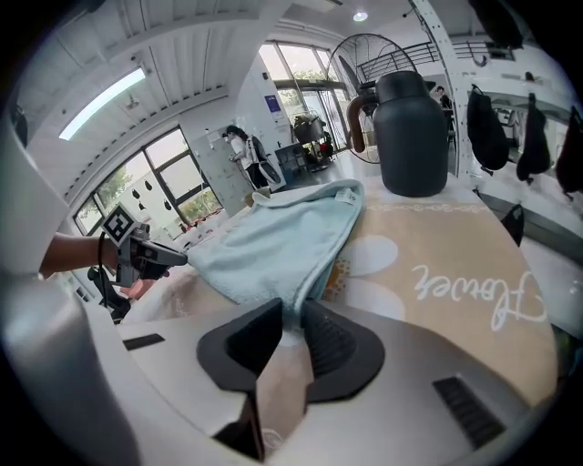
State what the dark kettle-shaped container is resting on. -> It is resting on a table covered with a tan, flower-patterned cloth.
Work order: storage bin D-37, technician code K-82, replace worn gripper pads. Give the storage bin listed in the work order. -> D-37
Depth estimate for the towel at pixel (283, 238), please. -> About 0.6 feet
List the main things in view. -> In view are a light blue cloth, a dark jug with a brown handle, a patterned tablecloth, gripper jaws, another hand-held gripper, windows, and dark bags hanging on the right.
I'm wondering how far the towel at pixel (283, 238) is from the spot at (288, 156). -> About 11.8 feet
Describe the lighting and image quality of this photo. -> The scene is brightly lit by windows and ceiling lights, with strong fisheye distortion and dark corners.
